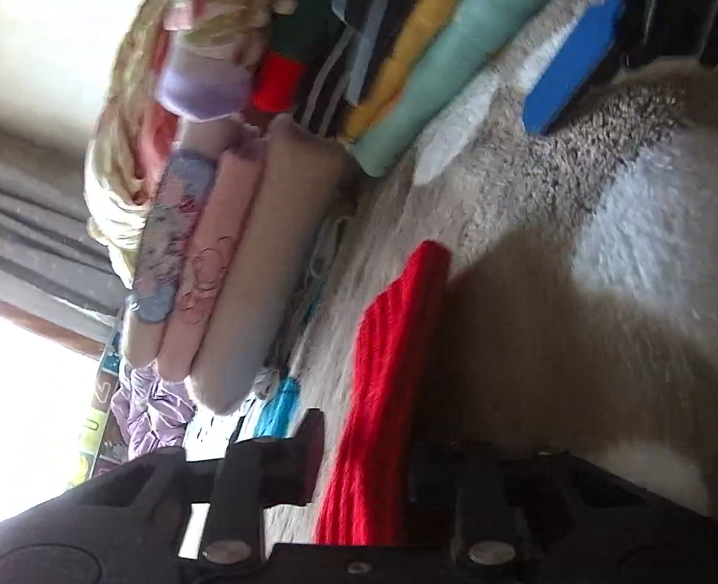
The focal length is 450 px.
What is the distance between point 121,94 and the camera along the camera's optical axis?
59.7 cm

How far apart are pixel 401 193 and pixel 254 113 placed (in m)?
0.108

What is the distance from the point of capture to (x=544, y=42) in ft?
0.516

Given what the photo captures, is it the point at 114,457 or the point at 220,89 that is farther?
the point at 114,457

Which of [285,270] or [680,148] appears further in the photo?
[285,270]

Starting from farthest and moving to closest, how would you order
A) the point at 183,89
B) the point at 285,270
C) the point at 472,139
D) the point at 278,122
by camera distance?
the point at 285,270
the point at 278,122
the point at 183,89
the point at 472,139

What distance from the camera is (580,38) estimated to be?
97mm

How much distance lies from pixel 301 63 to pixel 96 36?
1.351 metres

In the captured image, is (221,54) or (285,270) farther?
(285,270)

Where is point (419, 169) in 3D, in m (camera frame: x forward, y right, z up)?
(0.224, 0.031, 0.064)

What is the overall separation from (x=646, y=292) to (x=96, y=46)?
160.3 cm

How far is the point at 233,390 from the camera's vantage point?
347 mm

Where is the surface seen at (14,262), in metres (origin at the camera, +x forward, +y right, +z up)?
(1.520, -1.513, 0.152)

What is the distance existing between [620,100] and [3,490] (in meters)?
2.274

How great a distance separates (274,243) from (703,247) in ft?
0.846

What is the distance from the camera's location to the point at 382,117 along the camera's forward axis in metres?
0.249

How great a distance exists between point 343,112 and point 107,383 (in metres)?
1.771

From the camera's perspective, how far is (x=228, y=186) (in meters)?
0.275

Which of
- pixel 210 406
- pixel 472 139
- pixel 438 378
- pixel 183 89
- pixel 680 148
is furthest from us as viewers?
pixel 210 406

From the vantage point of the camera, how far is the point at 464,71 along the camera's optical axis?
204 millimetres

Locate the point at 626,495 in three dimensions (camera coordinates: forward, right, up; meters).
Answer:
(0.065, 0.050, -0.037)

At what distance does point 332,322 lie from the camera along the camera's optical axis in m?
0.252

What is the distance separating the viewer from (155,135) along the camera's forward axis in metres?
0.545
